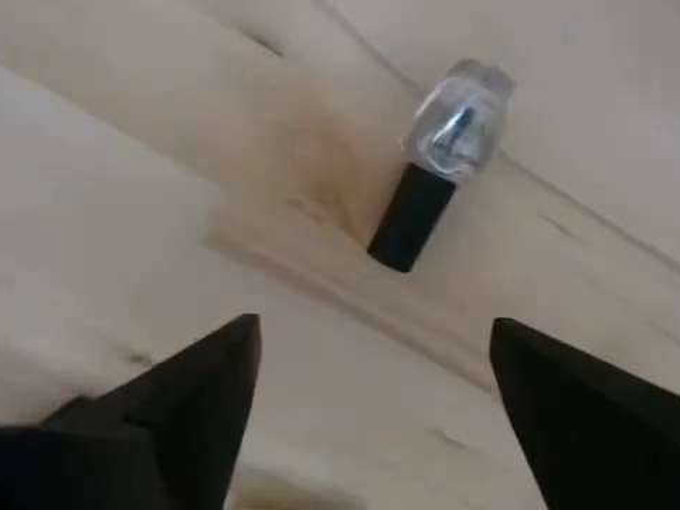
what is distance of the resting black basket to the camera I don't see any resting black basket in this image.
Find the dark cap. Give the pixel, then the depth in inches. <412, 220>, 5.8 inches
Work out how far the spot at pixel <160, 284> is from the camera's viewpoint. Somewhere near 6.5 inches.
